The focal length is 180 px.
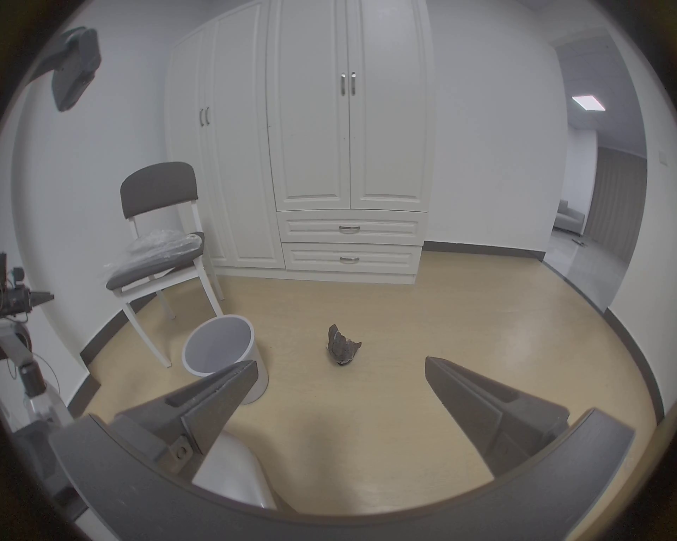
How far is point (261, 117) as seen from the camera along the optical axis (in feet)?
2.27

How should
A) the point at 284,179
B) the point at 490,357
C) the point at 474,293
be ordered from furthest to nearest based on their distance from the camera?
the point at 474,293, the point at 284,179, the point at 490,357

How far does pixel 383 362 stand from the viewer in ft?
2.10

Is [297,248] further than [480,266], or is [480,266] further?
[480,266]

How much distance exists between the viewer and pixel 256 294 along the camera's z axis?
1034mm

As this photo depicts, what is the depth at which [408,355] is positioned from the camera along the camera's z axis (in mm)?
659

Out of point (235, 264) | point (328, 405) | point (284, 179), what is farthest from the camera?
point (235, 264)

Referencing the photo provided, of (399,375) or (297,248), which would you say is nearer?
(399,375)

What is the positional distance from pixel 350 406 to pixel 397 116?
114.8 cm

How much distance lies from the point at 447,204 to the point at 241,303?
163.0 centimetres

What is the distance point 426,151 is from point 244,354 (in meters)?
1.04

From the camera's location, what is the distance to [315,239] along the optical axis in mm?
997

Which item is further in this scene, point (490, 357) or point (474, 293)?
point (474, 293)

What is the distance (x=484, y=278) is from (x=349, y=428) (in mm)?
1276

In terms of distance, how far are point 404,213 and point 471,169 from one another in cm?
88.8

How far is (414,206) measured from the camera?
2.751ft

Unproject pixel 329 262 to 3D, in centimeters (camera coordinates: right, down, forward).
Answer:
(-5.5, -5.0, 106.1)

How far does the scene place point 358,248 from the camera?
994 millimetres

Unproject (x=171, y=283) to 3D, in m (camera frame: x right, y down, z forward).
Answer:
(-0.580, 0.043, 0.493)

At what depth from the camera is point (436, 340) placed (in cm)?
70.8

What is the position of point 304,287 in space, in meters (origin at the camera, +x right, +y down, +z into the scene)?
(-0.208, 0.100, 1.093)

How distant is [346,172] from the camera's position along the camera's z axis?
804 millimetres

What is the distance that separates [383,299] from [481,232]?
1179 millimetres
